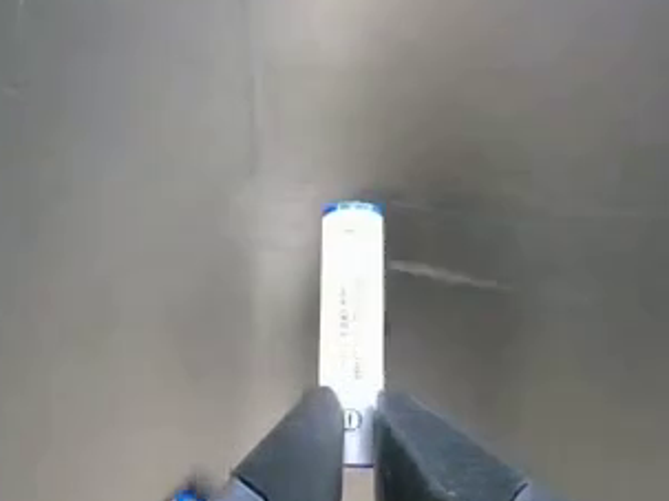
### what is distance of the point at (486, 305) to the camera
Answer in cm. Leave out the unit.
14.9

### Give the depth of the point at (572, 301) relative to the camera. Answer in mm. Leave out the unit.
147

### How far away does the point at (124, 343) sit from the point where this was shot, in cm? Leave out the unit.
15.6

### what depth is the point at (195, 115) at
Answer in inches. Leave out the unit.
5.9

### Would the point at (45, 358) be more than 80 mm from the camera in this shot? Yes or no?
yes

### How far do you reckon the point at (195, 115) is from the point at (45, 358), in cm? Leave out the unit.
6.5

